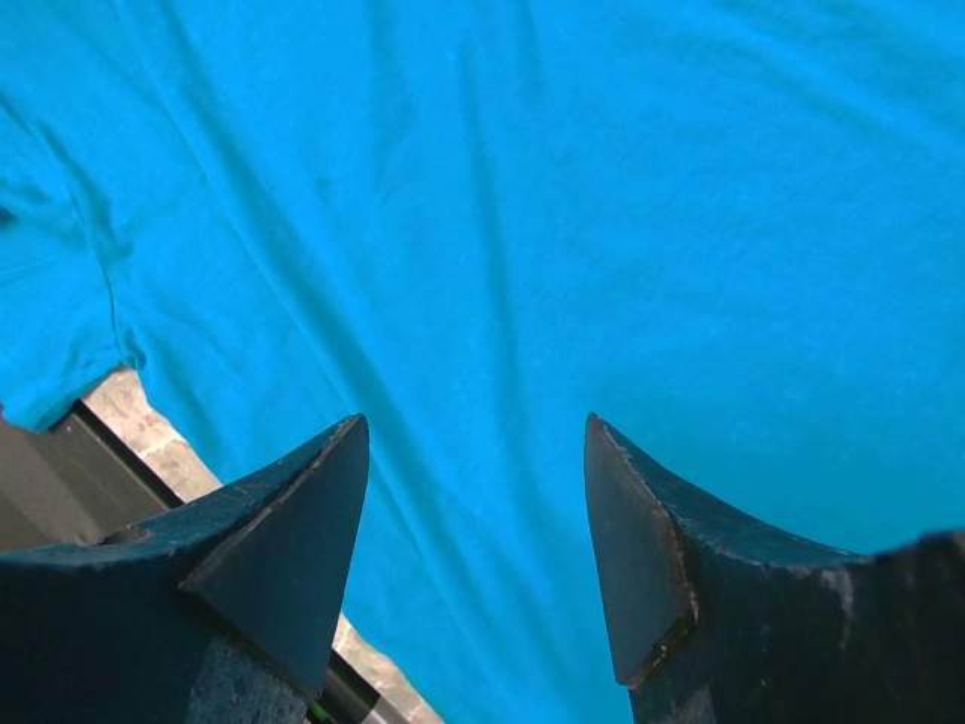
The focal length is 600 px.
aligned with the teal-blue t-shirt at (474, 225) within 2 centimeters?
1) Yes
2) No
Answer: 2
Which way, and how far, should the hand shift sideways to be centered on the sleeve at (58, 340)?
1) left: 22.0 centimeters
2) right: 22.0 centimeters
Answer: 1
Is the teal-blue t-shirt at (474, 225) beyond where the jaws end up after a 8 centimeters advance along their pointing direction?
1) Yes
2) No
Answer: 1
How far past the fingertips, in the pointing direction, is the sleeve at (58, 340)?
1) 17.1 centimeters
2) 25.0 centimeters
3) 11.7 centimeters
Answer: 3
